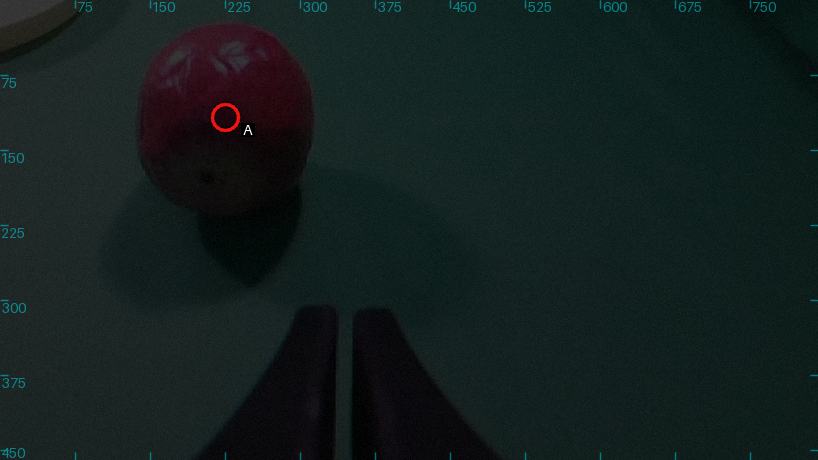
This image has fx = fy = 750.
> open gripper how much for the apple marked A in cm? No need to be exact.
7
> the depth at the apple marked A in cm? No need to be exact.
29
